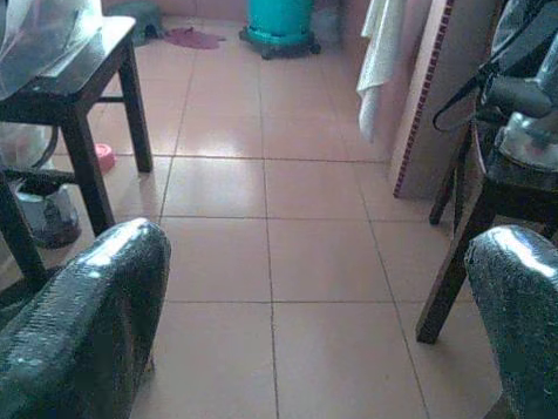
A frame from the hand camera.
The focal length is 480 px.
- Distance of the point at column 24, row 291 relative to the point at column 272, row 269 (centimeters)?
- About 50.9 cm
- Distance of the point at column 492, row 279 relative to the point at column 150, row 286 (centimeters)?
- About 6.4 cm
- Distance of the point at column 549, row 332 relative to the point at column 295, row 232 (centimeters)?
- About 109.0 cm
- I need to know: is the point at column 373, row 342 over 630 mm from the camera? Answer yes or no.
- Yes
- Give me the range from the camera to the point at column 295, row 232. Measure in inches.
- About 45.7 in
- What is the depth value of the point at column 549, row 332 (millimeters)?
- About 72 mm
